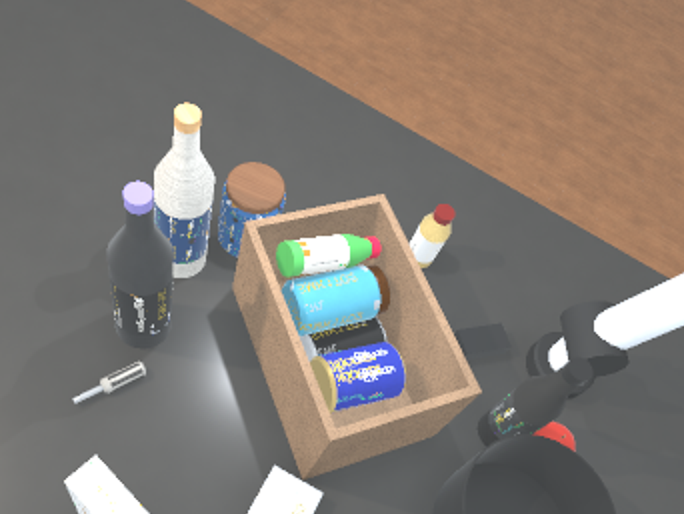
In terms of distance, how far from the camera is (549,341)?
1062mm

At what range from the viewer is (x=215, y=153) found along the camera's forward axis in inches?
45.39

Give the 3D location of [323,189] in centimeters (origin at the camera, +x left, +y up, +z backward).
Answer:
(3.2, 11.1, -116.4)

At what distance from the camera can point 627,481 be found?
1.006 m

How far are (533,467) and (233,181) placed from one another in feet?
1.865

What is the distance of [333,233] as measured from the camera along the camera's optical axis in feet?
3.210

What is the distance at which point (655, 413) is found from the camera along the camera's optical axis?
107.9 centimetres

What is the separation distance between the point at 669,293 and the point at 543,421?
0.729 ft

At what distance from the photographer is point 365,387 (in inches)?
33.95

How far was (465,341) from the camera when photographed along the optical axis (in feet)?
3.411

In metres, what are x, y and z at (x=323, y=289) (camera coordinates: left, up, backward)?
(0.025, -0.042, -0.897)

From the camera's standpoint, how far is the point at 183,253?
3.146ft

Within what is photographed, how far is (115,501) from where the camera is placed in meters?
0.670

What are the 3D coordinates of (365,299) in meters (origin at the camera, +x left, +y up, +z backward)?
(-0.030, -0.056, -0.917)
